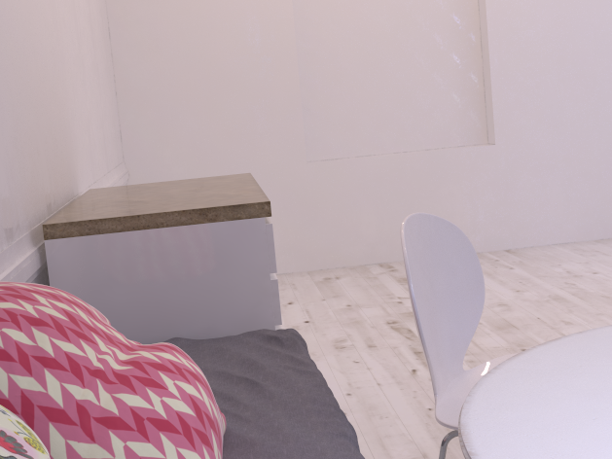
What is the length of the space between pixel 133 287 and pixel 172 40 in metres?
3.14

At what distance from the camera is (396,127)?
5.68 m

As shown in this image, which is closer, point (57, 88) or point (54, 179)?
point (54, 179)

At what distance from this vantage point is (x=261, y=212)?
249 centimetres

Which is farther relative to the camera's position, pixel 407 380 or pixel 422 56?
pixel 422 56

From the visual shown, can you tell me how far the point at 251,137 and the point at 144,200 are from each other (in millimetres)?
2685

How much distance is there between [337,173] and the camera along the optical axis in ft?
18.2

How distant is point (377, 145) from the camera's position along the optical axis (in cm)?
568

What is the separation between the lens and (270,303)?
2.53 metres

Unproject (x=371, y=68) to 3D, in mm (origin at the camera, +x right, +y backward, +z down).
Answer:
(424, -5610, -1051)

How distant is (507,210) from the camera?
18.7ft

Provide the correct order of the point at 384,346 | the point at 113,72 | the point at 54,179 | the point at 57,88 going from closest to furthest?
the point at 54,179, the point at 57,88, the point at 384,346, the point at 113,72

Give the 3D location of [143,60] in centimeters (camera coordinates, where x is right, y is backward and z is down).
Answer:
(-101, -529, -105)

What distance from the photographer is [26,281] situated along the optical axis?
2.30 m

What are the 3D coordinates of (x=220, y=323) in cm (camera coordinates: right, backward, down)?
(-25, -252, 27)

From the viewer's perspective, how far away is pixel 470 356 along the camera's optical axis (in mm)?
3635

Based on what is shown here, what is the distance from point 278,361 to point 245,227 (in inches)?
18.4

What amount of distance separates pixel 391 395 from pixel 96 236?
1.36 metres

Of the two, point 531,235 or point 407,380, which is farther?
point 531,235

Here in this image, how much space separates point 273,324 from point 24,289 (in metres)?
1.24

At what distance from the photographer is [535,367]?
5.05 ft

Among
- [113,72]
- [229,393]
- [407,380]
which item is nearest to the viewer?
[229,393]

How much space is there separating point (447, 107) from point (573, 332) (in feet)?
7.38
